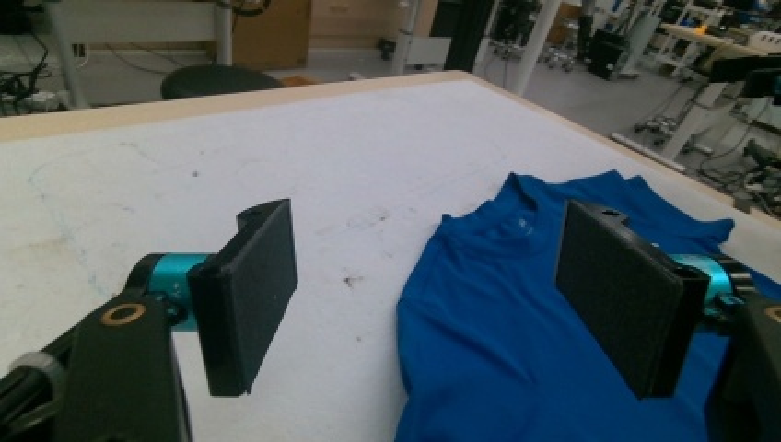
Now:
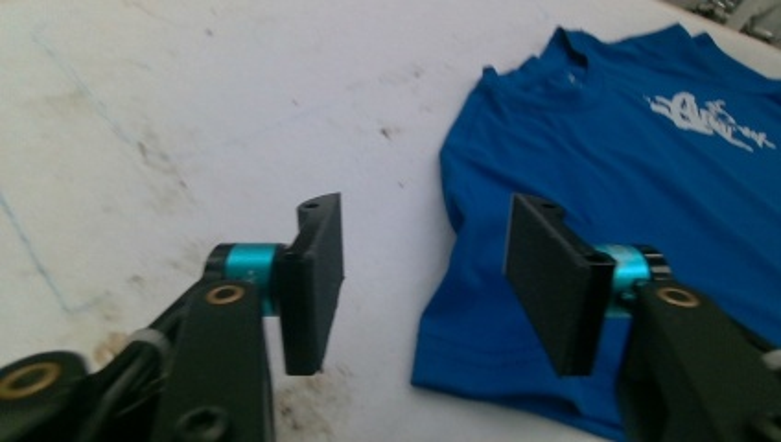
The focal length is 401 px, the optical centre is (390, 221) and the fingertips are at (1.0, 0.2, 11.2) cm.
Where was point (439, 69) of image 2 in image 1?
[403, 212]
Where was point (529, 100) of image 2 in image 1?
[483, 247]
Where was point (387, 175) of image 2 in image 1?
[347, 328]
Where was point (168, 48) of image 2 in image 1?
[155, 191]
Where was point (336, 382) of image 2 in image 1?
out of view
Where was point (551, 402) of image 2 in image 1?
out of view
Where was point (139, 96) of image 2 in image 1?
[119, 242]
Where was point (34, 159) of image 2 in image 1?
[3, 314]
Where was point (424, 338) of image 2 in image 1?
out of view
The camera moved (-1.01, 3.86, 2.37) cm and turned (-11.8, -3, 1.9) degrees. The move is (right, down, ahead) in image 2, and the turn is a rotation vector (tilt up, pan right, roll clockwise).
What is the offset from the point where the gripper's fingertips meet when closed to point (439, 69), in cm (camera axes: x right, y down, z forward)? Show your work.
In image 1: (403, 212)
Lens distortion: small
Without the rotation = (403, 212) rotated by (11.8, 3, -1.9) degrees = (423, 127)
Disparity in y = 127 - 69 = 58 px
Pixels from centre = 127 - 221 = -94 px
Depth = (focal length × move down - pixels from centre × move ahead) / disparity = (401 × 3.86 - (-94) × 2.37) / 58 = (1547.86 - (-222.78)) / 58 = 1770.64 / 58 = 30.5 cm
Right of the camera = (x - centre x) × depth / focal length = (439 - 390) × 30.5 / 401 = 3.7 cm
Down from the camera = (y - centre y) × depth / focal length = (69 - 221) × 30.5 / 401 = -11.6 cm
From the fingertips = (right, down, depth) - fingertips = (3.7, -11.6, 30.5) - (1.0, 0.2, 11.2) = (2.7, -11.8, 19.3) cm
Is that point where the fingertips would close? no
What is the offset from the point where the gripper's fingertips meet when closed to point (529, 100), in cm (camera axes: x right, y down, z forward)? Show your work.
In image 1: (483, 247)
Lens distortion: small
Without the rotation = (483, 247) rotated by (11.8, 3, -1.9) degrees = (506, 160)
Disparity in y = 160 - 100 = 60 px
Pixels from centre = 160 - 221 = -61 px
Depth = (focal length × move down - pixels from centre × move ahead) / disparity = (401 × 3.86 - (-61) × 2.37) / 60 = (1547.86 - (-144.57)) / 60 = 1692.43 / 60 = 28.2 cm
Right of the camera = (x - centre x) × depth / focal length = (529 - 390) × 28.2 / 401 = 9.8 cm
Down from the camera = (y - centre y) × depth / focal length = (100 - 221) × 28.2 / 401 = -8.5 cm
From the fingertips = (right, down, depth) - fingertips = (9.8, -8.5, 28.2) - (1.0, 0.2, 11.2) = (8.8, -8.7, 17.0) cm
Is that point where the fingertips would close? no
